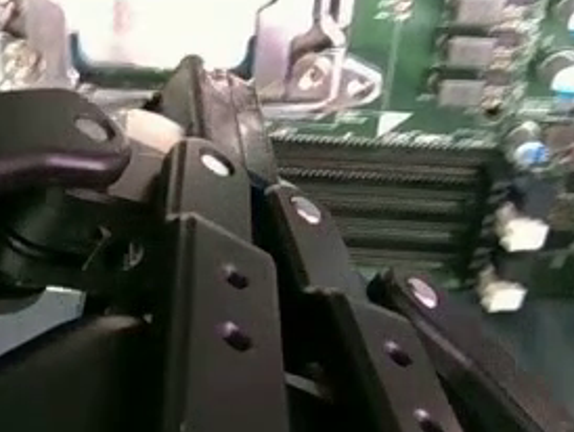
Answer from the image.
Checking the surface at column 183, row 384 against the surface at column 298, row 162, the farther from the camera turns out to be the surface at column 298, row 162.
Measured from the camera, the closer of the surface at column 95, row 399 and the surface at column 302, row 82 is the surface at column 95, row 399.
From the viewpoint of this photo, the surface at column 543, row 305 is 24.4 cm away.
